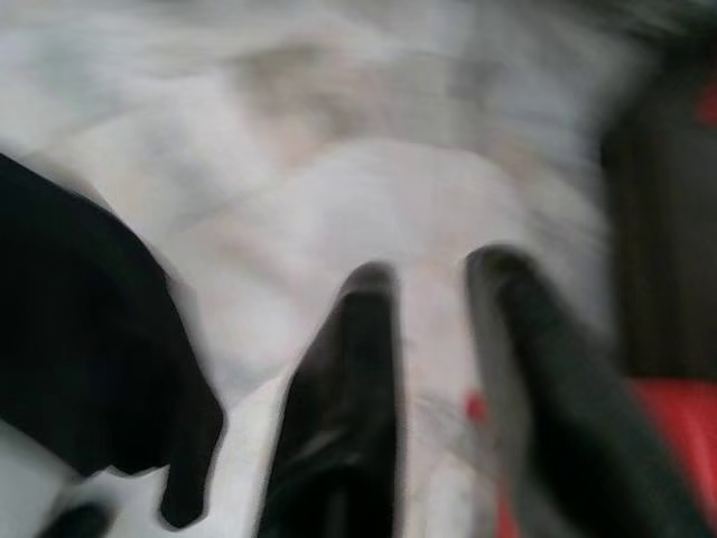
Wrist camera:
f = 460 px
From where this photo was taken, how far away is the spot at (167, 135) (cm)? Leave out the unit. 88.9
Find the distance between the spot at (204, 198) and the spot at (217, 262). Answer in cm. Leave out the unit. 13.0
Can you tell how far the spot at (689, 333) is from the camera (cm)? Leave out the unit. 82.9
